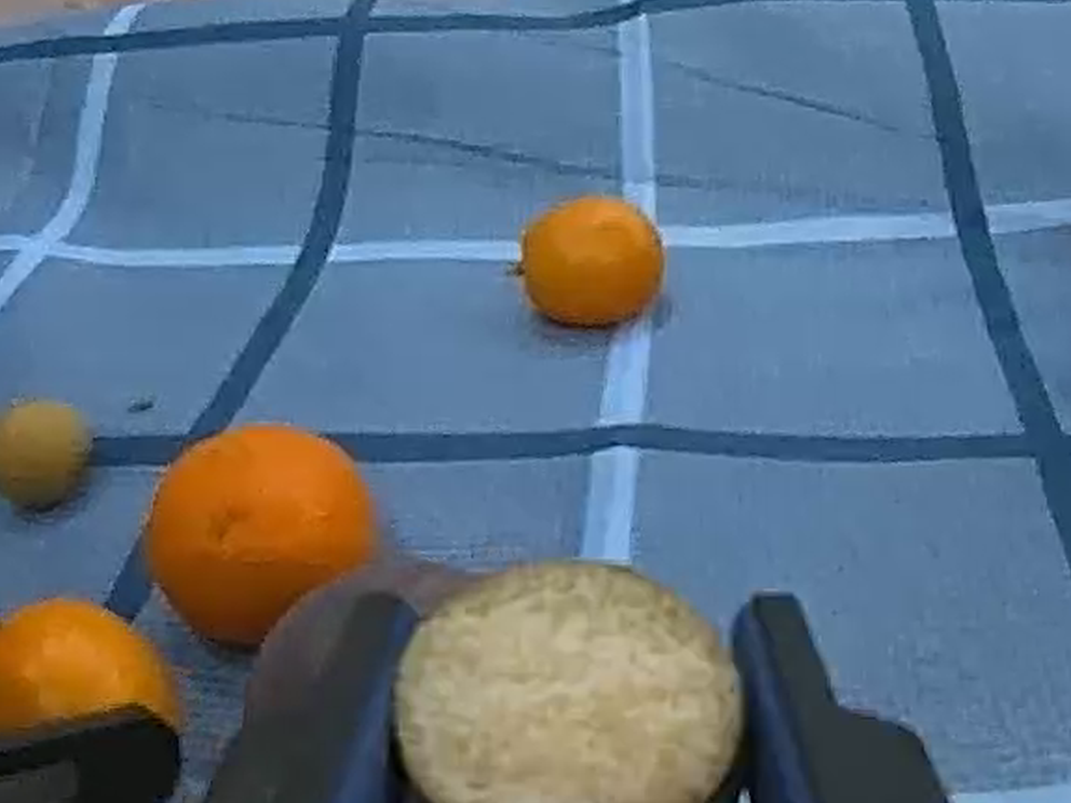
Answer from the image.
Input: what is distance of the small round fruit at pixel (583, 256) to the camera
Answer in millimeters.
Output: The camera sees the small round fruit at pixel (583, 256) at a depth of 307 millimeters.
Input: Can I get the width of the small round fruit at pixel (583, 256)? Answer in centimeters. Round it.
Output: The breadth of the small round fruit at pixel (583, 256) is about 4 centimeters.
